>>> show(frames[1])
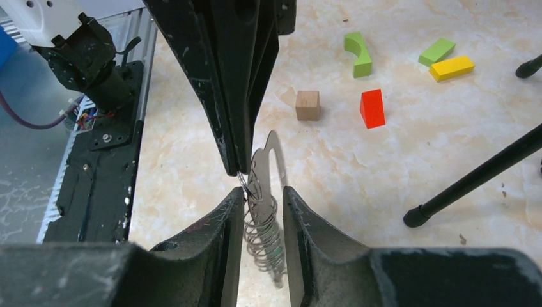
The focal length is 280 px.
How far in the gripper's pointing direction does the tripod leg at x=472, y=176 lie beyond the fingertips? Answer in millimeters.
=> 54
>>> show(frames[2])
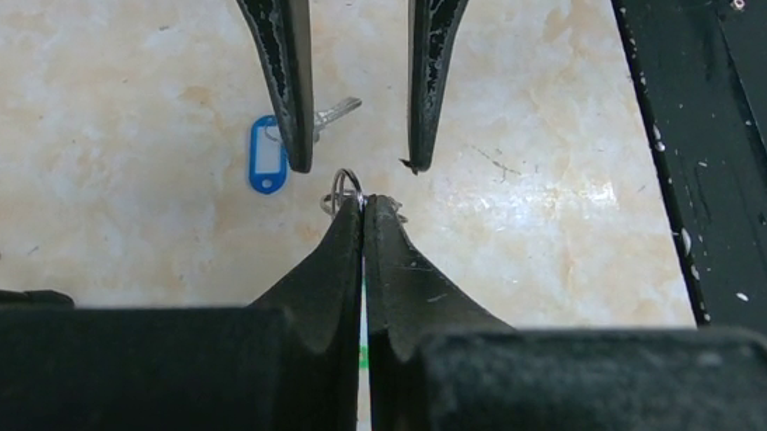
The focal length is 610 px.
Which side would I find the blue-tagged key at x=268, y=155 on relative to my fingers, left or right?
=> left
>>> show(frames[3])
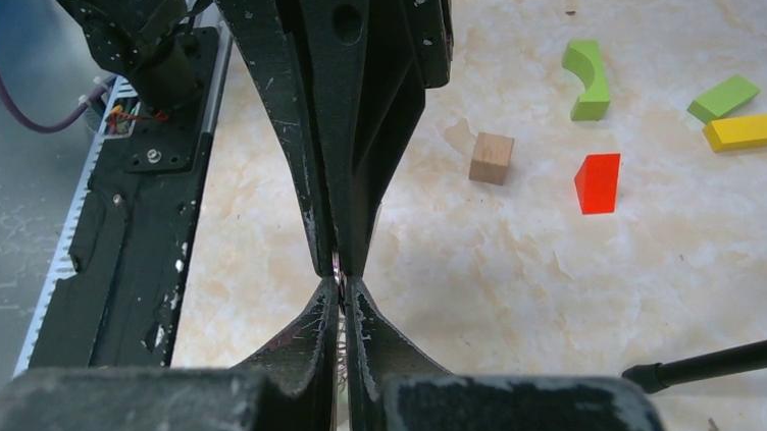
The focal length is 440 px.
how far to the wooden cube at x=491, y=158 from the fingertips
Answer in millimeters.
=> 252
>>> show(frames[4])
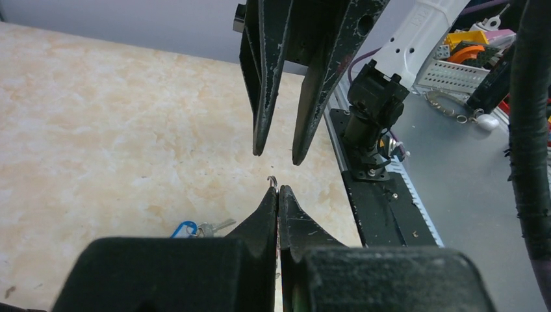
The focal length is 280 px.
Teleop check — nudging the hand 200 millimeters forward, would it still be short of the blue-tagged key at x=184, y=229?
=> Nope
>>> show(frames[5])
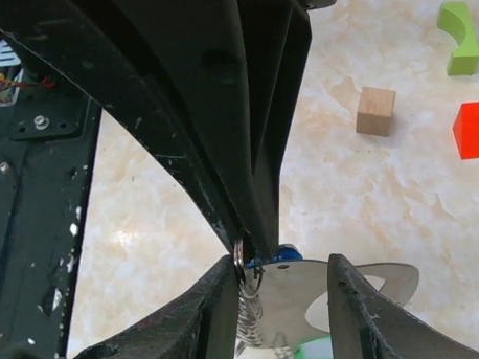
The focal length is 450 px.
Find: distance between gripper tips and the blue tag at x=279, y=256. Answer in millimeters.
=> 8
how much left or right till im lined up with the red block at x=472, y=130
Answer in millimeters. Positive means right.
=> 157
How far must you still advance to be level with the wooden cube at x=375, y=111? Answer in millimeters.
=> 234
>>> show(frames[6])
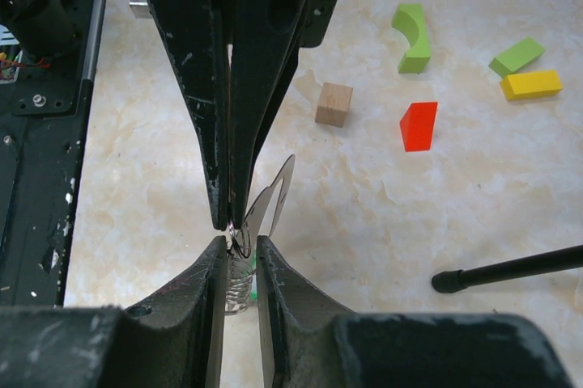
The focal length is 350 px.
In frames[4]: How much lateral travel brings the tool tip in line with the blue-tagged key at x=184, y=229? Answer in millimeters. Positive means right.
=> -117
